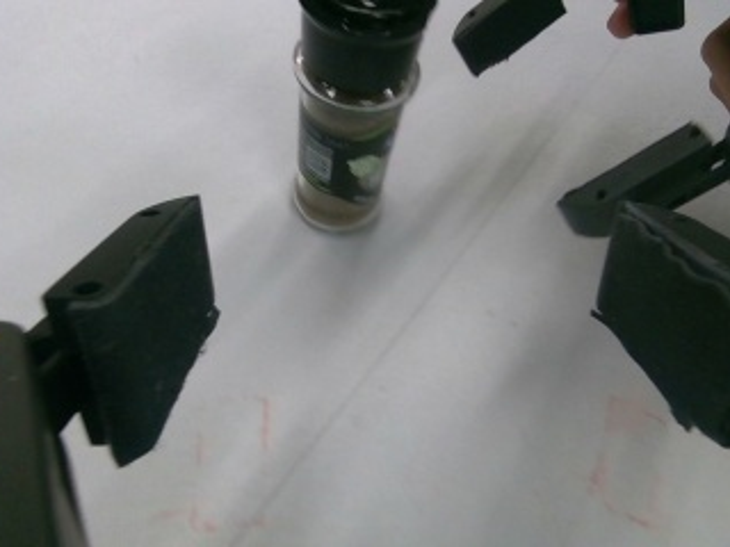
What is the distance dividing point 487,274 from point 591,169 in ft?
0.317

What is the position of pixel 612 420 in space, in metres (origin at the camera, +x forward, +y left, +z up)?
(0.198, -0.101, -0.060)

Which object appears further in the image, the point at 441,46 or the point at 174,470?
the point at 441,46

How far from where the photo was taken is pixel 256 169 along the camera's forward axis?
234 mm

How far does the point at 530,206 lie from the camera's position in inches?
9.64

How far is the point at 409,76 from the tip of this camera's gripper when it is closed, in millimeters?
79

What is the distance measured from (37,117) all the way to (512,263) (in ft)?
0.756

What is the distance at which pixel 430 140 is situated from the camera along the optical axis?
0.257 m

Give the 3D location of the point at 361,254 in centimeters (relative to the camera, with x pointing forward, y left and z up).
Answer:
(21.9, 0.1, 0.9)

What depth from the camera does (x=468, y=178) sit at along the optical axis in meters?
0.247

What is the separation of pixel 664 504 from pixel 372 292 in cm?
13.9

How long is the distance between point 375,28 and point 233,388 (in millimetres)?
131

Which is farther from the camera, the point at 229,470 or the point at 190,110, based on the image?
the point at 190,110

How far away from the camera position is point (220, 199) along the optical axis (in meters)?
0.224

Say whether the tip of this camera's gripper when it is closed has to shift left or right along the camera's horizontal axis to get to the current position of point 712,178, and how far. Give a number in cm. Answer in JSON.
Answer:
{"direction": "right", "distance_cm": 9.1}

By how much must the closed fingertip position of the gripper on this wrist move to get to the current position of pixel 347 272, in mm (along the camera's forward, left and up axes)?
(106, 15, -4)

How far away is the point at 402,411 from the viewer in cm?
18.8

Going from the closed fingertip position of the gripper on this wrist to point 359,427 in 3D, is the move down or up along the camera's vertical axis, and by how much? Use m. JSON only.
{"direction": "down", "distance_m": 0.062}

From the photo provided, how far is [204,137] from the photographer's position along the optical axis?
0.239 m

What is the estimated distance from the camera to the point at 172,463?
170mm

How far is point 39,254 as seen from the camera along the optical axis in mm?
200

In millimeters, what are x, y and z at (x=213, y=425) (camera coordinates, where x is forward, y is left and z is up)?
(178, 54, -54)

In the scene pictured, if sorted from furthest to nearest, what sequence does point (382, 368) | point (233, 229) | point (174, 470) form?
point (233, 229)
point (382, 368)
point (174, 470)

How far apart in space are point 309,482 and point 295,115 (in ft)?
0.571

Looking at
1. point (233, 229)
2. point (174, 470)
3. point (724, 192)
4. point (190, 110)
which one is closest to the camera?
point (174, 470)

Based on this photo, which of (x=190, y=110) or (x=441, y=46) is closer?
(x=190, y=110)
